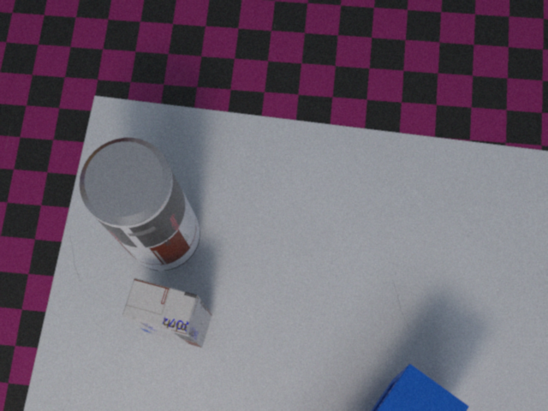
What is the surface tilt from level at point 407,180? Approx. 0°
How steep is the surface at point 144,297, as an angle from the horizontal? Approx. 0°
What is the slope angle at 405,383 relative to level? Approx. 0°
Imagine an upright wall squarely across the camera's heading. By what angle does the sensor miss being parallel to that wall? Approx. 74°
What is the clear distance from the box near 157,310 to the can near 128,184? Approx. 1.9 cm
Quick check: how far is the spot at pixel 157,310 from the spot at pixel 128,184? Approx. 8.4 cm
